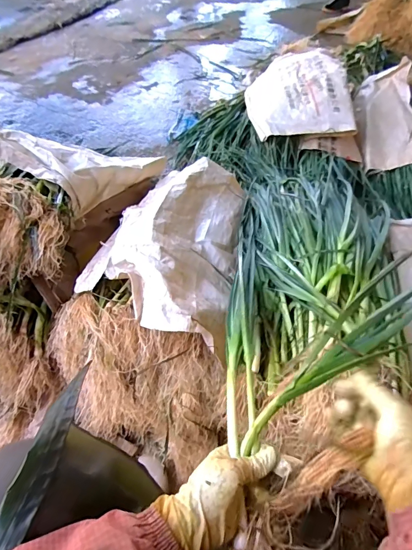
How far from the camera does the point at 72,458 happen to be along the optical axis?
14.30 inches

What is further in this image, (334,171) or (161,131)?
(161,131)

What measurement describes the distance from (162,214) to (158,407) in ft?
1.199

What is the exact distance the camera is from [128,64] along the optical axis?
7.294 ft

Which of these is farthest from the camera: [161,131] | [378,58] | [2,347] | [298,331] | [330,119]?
[378,58]

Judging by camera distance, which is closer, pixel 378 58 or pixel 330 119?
pixel 330 119

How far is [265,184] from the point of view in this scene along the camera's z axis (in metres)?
1.177

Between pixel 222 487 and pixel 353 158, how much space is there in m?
1.154

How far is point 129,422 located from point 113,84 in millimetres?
1995

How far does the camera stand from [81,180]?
2.656ft

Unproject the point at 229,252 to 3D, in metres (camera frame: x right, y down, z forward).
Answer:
(0.049, -0.048, 0.776)

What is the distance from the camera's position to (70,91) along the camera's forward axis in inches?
77.73

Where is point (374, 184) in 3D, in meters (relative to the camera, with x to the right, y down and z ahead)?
(0.548, -0.293, 1.201)

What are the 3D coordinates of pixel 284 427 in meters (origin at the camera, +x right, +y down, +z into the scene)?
(0.116, 0.226, 0.536)

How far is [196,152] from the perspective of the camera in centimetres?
138.4

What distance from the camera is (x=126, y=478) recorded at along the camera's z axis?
48.8 centimetres

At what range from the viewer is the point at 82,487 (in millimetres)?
362

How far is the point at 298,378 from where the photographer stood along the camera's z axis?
1.381ft

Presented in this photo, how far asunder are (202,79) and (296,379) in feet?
6.856

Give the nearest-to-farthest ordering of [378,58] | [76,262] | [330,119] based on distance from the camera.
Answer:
1. [76,262]
2. [330,119]
3. [378,58]

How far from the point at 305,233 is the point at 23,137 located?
2.217 ft

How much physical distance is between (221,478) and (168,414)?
11.90 inches

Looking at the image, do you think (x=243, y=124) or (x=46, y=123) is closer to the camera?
(x=243, y=124)
